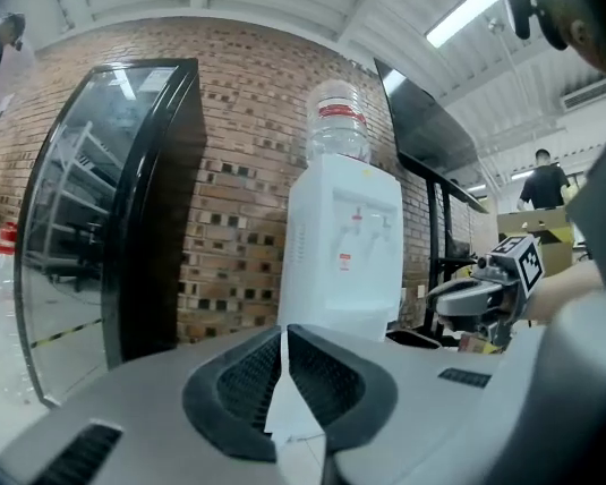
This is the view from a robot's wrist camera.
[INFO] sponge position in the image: no sponge in this image
[INFO] point (383,254) distance to camera: 51.1 cm
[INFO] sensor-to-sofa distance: not in view
[INFO] point (264,113)/point (332,175) farther from lens: point (264,113)
